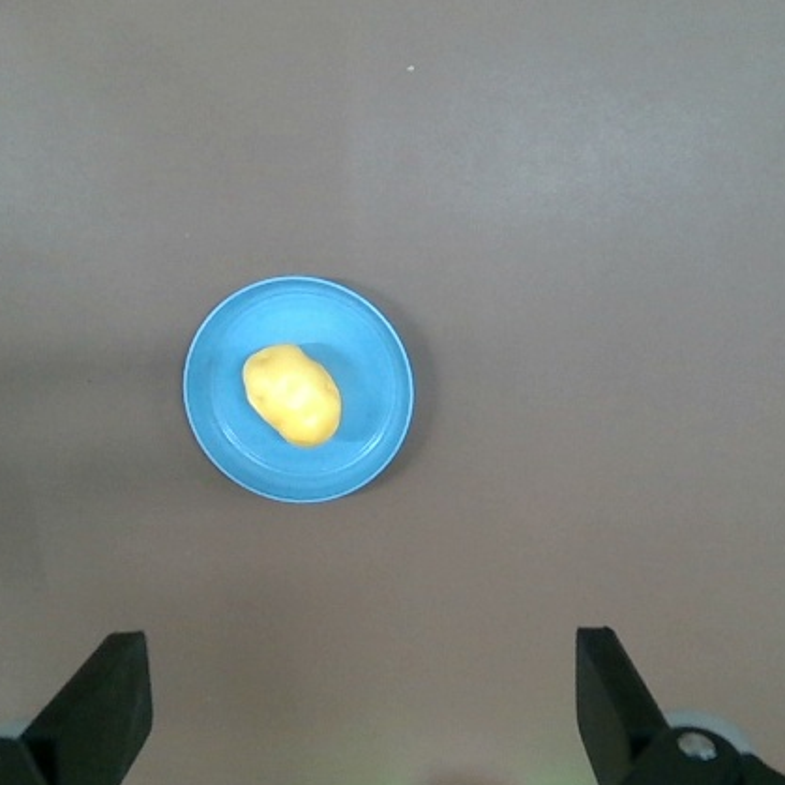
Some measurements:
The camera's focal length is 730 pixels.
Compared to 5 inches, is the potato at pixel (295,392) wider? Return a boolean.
false
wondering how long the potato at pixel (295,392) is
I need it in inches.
approx. 3.6 inches
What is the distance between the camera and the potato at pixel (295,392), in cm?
approx. 57.5 centimeters
